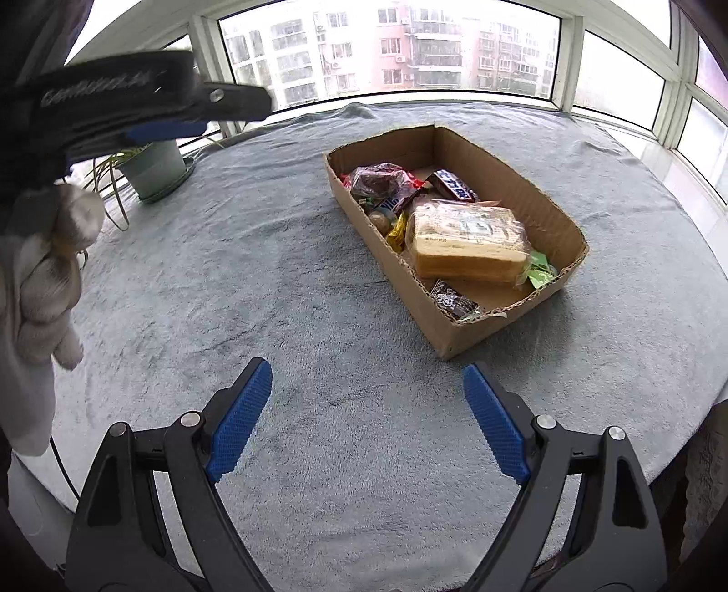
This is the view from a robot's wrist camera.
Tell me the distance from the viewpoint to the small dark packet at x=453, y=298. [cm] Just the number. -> 22.4
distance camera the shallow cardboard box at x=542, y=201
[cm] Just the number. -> 23.2
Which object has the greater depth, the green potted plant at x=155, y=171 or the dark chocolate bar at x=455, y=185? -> green potted plant
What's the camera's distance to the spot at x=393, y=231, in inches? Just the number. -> 10.4
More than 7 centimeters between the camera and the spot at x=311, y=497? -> yes
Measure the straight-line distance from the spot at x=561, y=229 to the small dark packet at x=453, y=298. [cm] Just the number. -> 13.5
